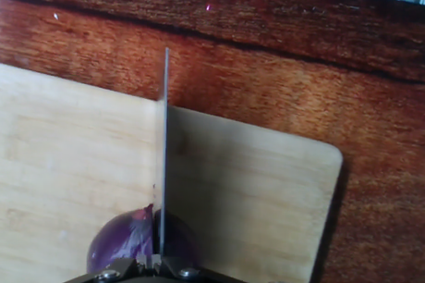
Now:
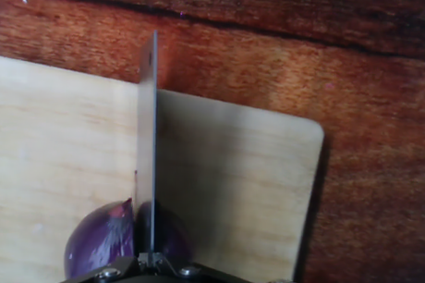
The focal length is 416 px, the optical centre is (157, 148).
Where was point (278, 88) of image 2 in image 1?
[299, 110]
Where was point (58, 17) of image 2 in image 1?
[87, 33]
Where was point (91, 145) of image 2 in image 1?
[113, 159]
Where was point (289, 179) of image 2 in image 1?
[305, 202]
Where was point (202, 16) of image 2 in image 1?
[227, 37]
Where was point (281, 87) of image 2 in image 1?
[301, 110]
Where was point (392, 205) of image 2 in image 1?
[408, 231]
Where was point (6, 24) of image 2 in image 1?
[38, 39]
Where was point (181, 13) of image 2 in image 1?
[206, 34]
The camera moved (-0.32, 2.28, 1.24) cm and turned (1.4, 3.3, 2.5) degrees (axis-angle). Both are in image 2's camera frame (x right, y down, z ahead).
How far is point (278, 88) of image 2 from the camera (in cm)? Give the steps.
In image 1: (299, 110)
Lens distortion: small
Corrected for the turn = (299, 110) rotated by (-1.4, -3.3, -2.5) degrees = (271, 115)
Shift in y = 115 - 88 = 27 px
Pixels from centre = 115 - 148 = -33 px
Depth = (focal length · move down - pixels from centre · move ahead) / shift = (416 · 2.28 - (-33) · 1.24) / 27 = (948.48 - (-40.92)) / 27 = 989.4 / 27 = 36.6 cm
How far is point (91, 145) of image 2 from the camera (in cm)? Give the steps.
In image 1: (113, 159)
Lens distortion: small
Corrected for the turn = (113, 159) rotated by (-1.4, -3.3, -2.5) degrees = (89, 172)
Shift in y = 172 - 145 = 27 px
Pixels from centre = 172 - 148 = 24 px
Depth = (focal length · move down - pixels from centre · move ahead) / shift = (416 · 2.28 - 24 · 1.24) / 27 = (948.48 - 29.76) / 27 = 918.72 / 27 = 34.0 cm
